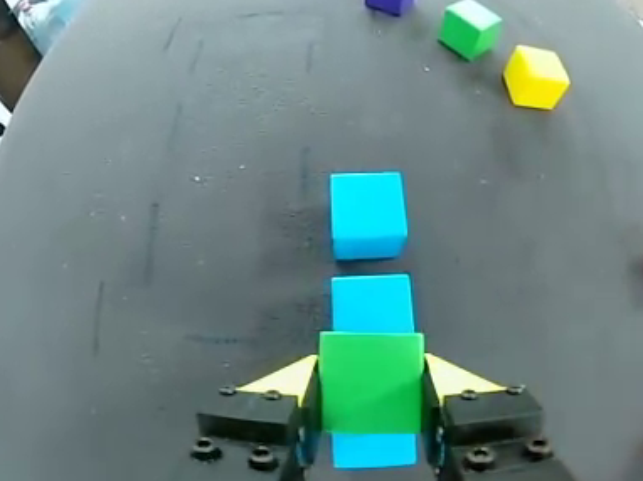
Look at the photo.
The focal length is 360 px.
**Question:** If the photo were rotated 180 degrees, which side of the blue cube at (371, 231) would the yellow cube at (534, 74) be on, left or right?
**Answer:** left

**Question:** If a grayscale depth render shows close things white and distant things black, which would be blacker, the green cube at (371, 370) or the yellow cube at (534, 74)?
**Answer:** the yellow cube

**Question:** To set a sponge in the opposite half of the image from the yellow cube at (534, 74), should the robot put it in the right or left half?
**Answer:** left

